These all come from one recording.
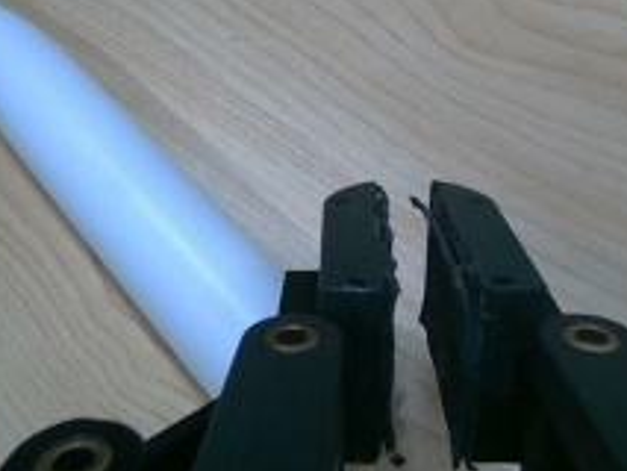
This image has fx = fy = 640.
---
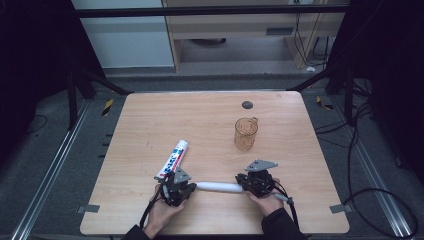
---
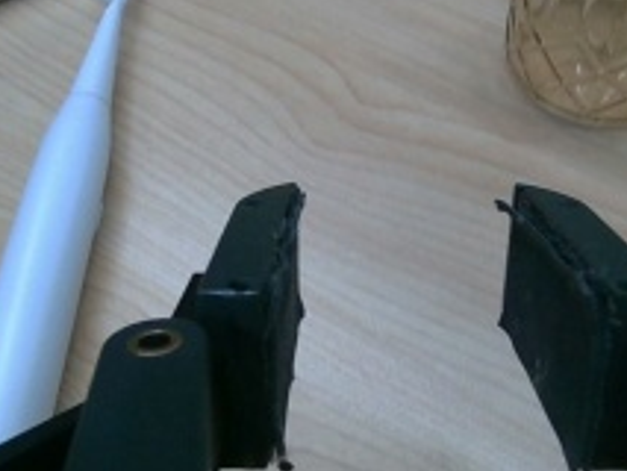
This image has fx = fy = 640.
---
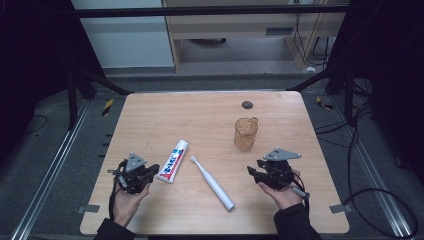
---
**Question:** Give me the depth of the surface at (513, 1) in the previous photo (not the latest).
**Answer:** It's about 218 millimeters away.

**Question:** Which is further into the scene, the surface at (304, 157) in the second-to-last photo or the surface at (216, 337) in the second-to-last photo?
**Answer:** The more distant is the surface at (304, 157) in the second-to-last photo.

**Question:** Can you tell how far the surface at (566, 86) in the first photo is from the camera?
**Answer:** Depth: 151 millimeters.

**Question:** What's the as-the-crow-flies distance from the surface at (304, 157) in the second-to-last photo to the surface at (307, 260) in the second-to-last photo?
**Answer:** Somewhere around 42 millimeters.

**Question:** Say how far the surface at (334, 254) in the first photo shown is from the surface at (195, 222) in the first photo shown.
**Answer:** roughly 37 millimeters

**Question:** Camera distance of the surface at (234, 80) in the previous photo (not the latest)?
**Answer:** 254 millimeters.

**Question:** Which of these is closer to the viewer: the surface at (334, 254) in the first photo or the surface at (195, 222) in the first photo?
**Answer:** The surface at (334, 254) in the first photo, I think.

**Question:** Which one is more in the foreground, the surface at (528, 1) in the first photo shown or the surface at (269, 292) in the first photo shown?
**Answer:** Looks like the surface at (269, 292) in the first photo shown.

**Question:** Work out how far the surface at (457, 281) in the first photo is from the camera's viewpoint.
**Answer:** I'd say 81 millimeters.

